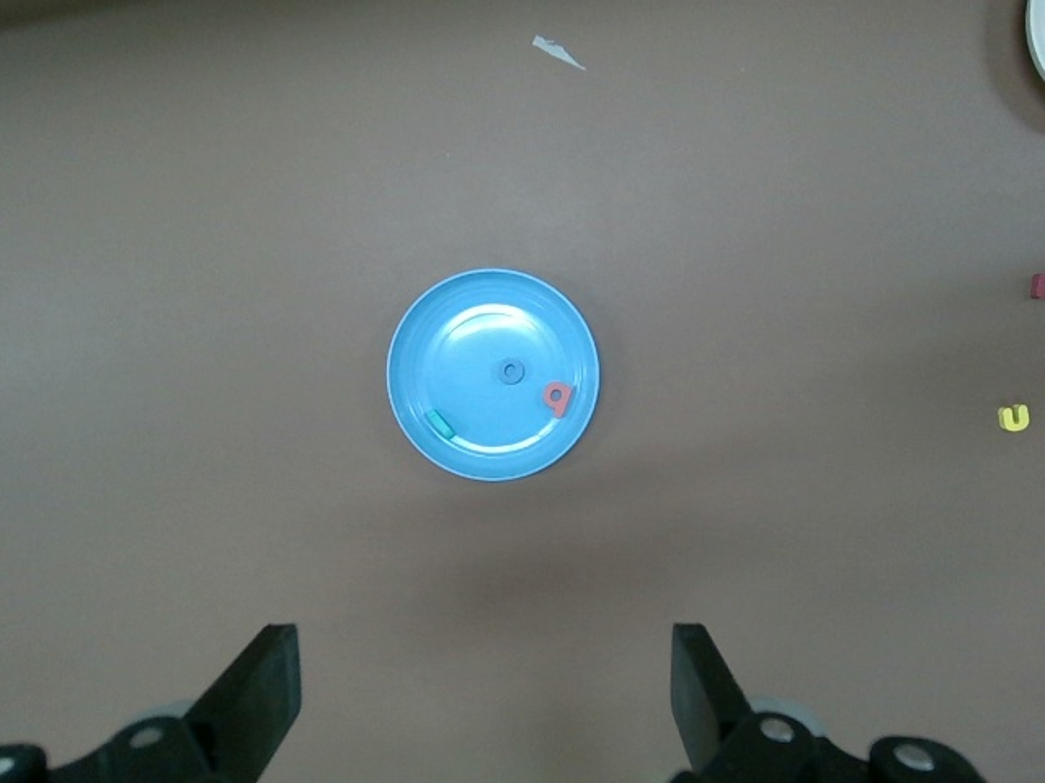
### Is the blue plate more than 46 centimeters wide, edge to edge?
no

